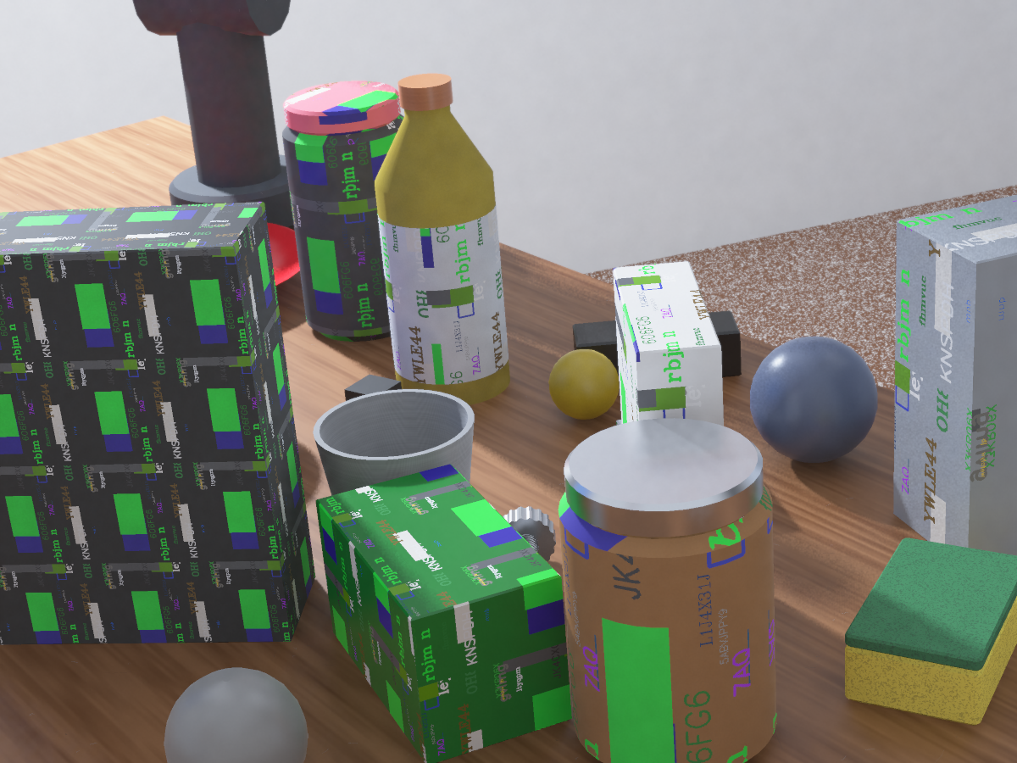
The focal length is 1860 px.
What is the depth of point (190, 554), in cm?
85.0
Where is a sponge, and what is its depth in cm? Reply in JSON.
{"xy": [935, 632], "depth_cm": 77.1}
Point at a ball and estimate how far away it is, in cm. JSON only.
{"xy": [814, 399], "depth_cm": 94.9}
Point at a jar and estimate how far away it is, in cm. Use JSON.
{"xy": [669, 593], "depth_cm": 70.3}
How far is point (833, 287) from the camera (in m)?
3.60
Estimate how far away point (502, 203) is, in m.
3.65
